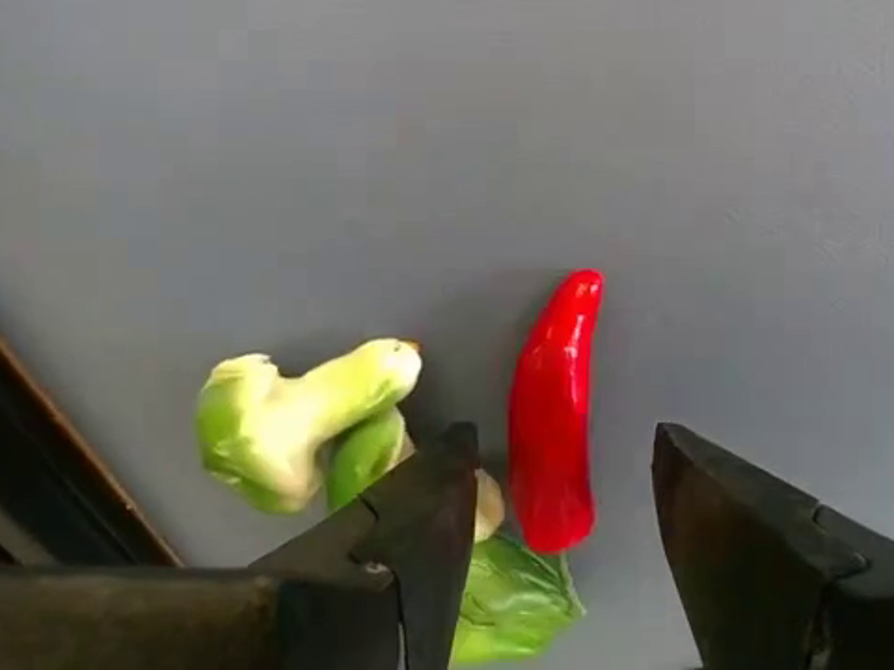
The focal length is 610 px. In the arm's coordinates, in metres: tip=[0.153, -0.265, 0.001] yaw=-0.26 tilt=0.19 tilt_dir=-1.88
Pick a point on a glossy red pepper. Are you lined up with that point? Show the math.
Glossy red pepper: at (565, 354)
Going straight down, the gripper lands at: (546, 432)
Gap right in the image ≈ 0.003 m
Gap up in the image ≈ 0.015 m
Image right, in the arm's axes = (cos(yaw), sin(yaw)) = (cos(-0.26), sin(-0.26)) = (0.966, -0.257)
Image up, in the arm's axes = (-sin(yaw), cos(yaw)) = (0.257, 0.966)
Move = gap right × image right + gap up × image up = 0.003 × (0.966, -0.257) + 0.015 × (0.257, 0.966) = (0.007, 0.014) m
Target = tip + move = (0.153, -0.265) + (0.007, 0.014) = (0.160, -0.251) m
Distance to move = √(0.007² + 0.014²) = 0.016 m
Lined up (within 0.02 m)? 0.016 < 0.02, so yes
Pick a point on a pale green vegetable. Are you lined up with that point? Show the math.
Pale green vegetable: at (291, 419)
Going straight down, the gripper lands at: (546, 432)
Gap right in the image ≈ -0.045 m
Gap up in the image ≈ 0.007 m
Image right, in the arm's axes = (cos(yaw), sin(yaw)) = (cos(-0.26), sin(-0.26)) = (0.966, -0.257)
Image up, in the arm's axes = (-sin(yaw), cos(yaw)) = (0.257, 0.966)
Move = gap right × image right + gap up × image up = -0.045 × (0.966, -0.257) + 0.007 × (0.257, 0.966) = (-0.042, 0.018) m
Target = tip + move = (0.153, -0.265) + (-0.042, 0.018) = (0.111, -0.247) m
Distance to move = √((-0.042)² + 0.018²) = 0.046 m
Lined up (within 0.02 m)? 0.046 ≥ 0.02, so no
